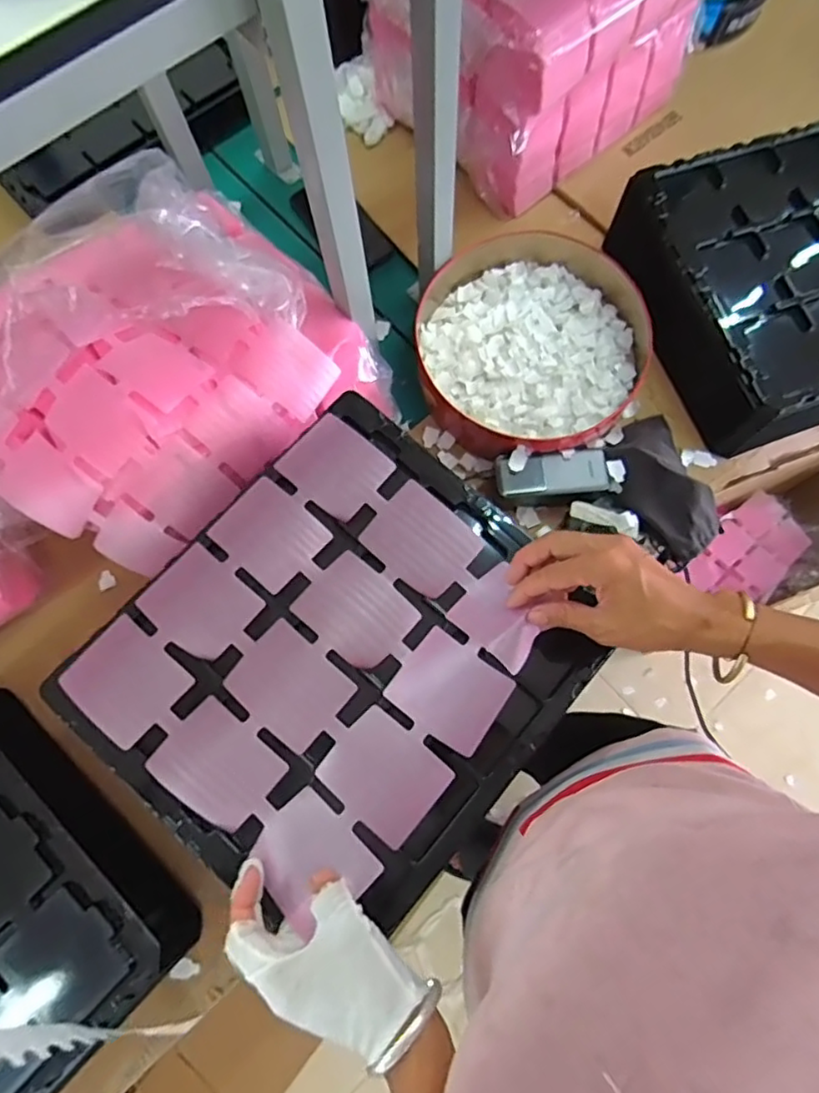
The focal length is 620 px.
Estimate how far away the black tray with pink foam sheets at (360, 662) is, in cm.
51.0
